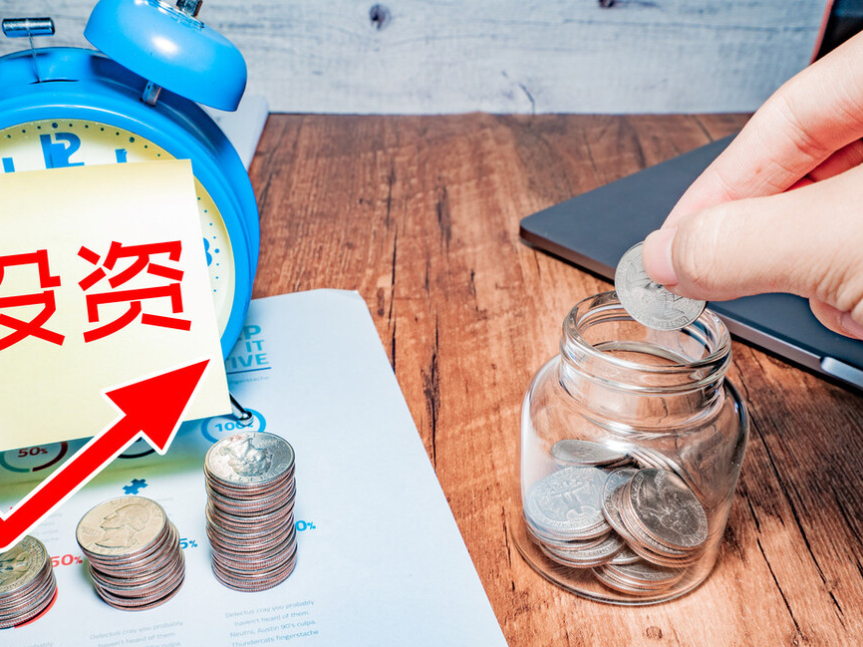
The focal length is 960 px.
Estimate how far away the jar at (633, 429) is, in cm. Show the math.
Edges: (615, 293), (615, 603)
Physical size ≈ 8.5 cm
Apparent size = 603 - 293 = 310 px
Depth = focal length * physical size / apparent size = 960 * 8.5 / 310 = 26.3 cm
